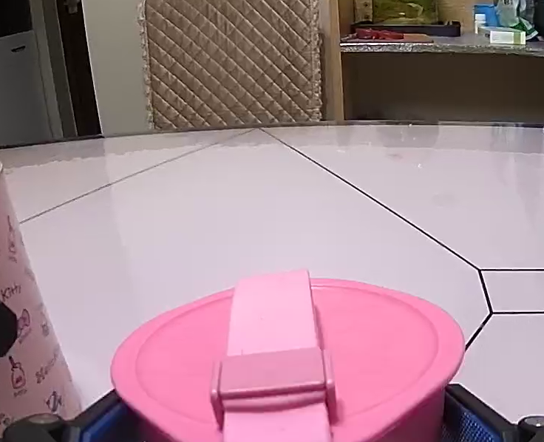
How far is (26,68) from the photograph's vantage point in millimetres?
2818

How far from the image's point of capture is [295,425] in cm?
9.6

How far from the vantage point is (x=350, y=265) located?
31.3 centimetres

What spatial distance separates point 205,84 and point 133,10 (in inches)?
14.10

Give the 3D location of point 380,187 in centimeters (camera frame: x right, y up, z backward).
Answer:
(8.4, 2.7, -42.2)

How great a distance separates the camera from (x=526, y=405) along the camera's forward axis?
0.192m

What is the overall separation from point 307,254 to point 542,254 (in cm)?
14.4

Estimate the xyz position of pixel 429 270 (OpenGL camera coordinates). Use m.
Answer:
(0.087, -0.027, -0.298)

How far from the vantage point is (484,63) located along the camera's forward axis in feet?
3.797

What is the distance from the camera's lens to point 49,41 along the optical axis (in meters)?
2.929

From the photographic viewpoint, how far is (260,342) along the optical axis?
0.114 metres

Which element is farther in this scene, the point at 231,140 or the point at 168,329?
the point at 231,140

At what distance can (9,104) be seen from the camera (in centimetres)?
270.4

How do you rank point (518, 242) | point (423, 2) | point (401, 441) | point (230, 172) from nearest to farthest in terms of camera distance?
1. point (401, 441)
2. point (518, 242)
3. point (230, 172)
4. point (423, 2)

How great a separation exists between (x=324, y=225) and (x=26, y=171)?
0.371 meters

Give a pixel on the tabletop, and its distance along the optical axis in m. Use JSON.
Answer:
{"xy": [361, 207], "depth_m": 0.392}

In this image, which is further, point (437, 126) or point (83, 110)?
point (83, 110)
